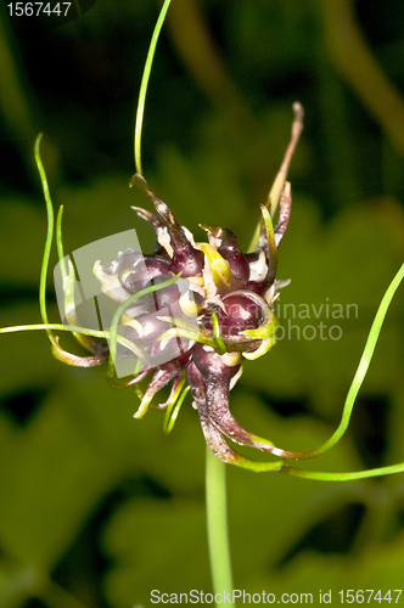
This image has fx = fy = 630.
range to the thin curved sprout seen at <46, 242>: 8.2 cm
